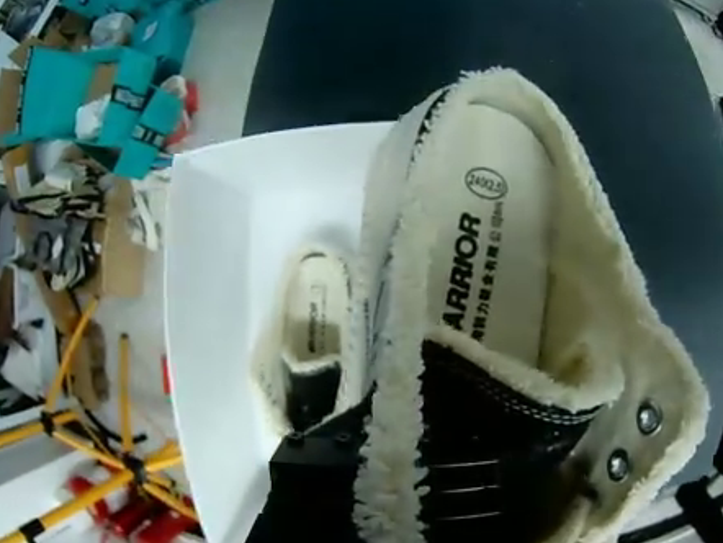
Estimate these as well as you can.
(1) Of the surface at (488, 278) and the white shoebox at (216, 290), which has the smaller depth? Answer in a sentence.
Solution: The surface at (488, 278) is closer.
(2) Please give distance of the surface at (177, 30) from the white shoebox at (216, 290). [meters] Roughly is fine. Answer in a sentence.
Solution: It's about 1.64m.
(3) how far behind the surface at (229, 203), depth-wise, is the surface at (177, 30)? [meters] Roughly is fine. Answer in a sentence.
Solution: That's about 0.84m.
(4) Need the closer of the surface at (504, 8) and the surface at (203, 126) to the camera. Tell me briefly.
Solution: The surface at (504, 8), by the look of it.
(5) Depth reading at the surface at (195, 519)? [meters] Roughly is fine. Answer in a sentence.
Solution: It's roughly 1.09m from the lens.
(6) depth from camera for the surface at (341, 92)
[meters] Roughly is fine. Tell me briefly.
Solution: Around 0.36m.
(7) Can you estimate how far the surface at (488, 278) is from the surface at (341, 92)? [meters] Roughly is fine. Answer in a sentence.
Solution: They're about 0.32m apart.
